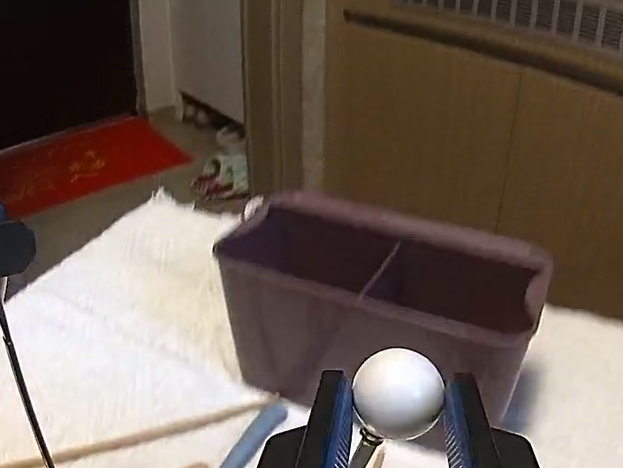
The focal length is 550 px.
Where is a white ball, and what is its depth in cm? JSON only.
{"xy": [399, 392], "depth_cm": 11.9}
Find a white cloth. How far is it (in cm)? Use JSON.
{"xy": [125, 332], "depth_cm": 38.4}
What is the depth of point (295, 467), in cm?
8.5
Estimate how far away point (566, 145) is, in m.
0.779
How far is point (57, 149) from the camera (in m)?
1.948
